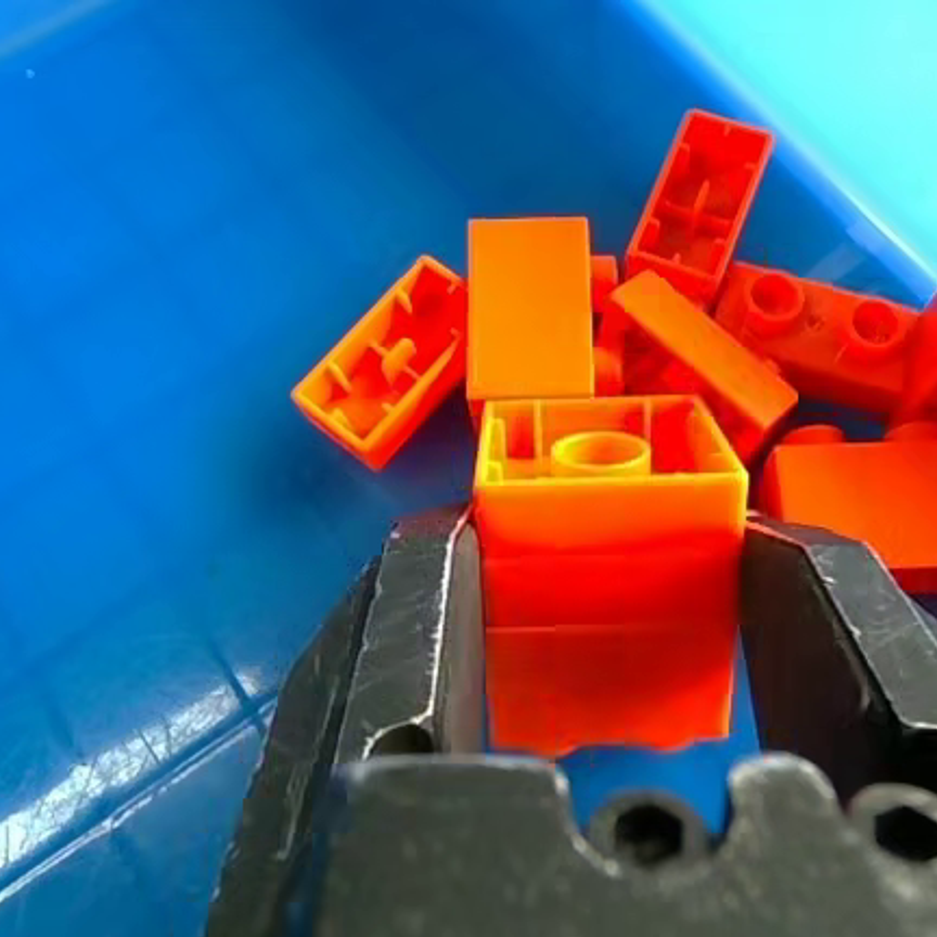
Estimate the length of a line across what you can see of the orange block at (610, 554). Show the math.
Actual size: about 4.5 cm
Edge pixels: (610, 398), (610, 745)
Apparent size = 745 - 398 = 347 px
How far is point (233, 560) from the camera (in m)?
0.14
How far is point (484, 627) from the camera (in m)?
0.10
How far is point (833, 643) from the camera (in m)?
0.07
